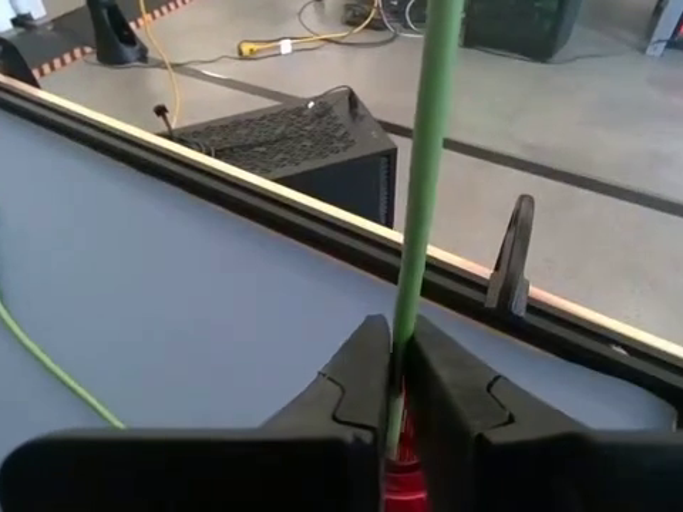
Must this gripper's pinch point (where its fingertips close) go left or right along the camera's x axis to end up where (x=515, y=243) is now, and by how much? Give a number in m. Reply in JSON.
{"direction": "right", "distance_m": 0.090}

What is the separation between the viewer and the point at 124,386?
0.263 metres

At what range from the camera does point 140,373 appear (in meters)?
0.268

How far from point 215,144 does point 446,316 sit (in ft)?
2.378

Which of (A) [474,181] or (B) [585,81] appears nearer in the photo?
(A) [474,181]

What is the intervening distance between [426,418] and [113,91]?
8.350 feet

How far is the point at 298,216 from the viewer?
329 mm

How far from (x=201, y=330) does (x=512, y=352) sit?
0.615 ft

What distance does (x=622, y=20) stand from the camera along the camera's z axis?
2.462 metres

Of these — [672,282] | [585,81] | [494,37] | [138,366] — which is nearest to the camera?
[138,366]

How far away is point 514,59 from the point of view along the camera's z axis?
2.254 metres

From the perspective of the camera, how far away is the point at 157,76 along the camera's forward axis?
2.300 m

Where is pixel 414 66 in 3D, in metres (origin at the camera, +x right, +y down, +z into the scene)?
(0.360, -0.930, 2.238)

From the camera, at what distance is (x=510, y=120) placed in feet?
6.227

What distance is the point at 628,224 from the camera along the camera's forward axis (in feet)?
4.797

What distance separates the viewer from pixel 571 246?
1410mm

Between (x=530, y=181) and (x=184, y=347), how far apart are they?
1.589 m

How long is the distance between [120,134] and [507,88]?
2011 mm

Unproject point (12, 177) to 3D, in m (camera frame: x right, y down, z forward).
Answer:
(-0.287, -0.069, 0.405)

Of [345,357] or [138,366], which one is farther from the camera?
[138,366]

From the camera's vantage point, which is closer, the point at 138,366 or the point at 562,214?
the point at 138,366

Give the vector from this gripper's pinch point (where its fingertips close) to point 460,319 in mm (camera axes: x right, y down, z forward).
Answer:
(60, 20, 171)

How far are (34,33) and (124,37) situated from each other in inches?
29.03

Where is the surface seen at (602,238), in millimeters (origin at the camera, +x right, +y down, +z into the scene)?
(827, -56, 1426)

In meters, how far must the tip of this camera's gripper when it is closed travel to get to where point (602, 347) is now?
0.192

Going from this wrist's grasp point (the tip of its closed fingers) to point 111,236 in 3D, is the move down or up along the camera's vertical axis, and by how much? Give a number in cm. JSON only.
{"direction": "up", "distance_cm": 3.3}

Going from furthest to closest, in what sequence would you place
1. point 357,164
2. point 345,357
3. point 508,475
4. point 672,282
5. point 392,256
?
point 672,282 > point 357,164 > point 392,256 > point 345,357 > point 508,475
